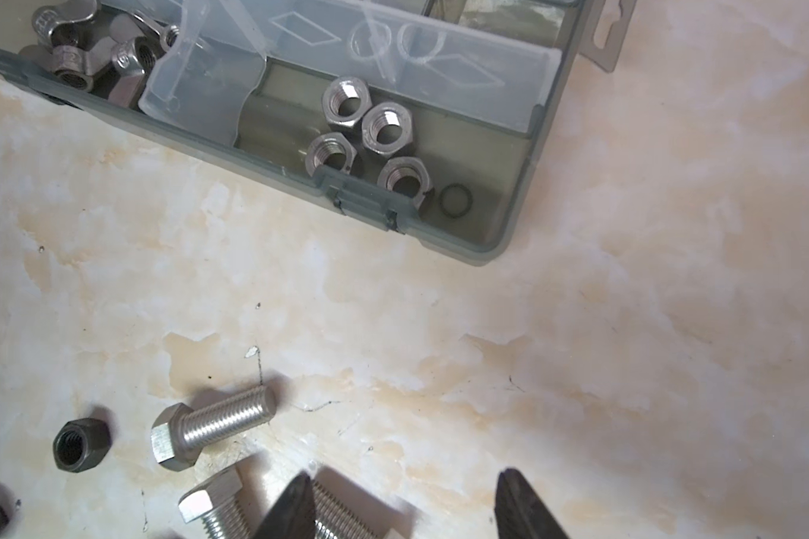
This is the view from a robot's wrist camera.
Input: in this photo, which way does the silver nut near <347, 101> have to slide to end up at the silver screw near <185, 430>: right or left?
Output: left
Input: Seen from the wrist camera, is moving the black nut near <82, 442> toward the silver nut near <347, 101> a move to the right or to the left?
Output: right
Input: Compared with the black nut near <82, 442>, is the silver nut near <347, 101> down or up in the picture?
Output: up
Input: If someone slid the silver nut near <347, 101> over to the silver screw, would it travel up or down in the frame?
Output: down
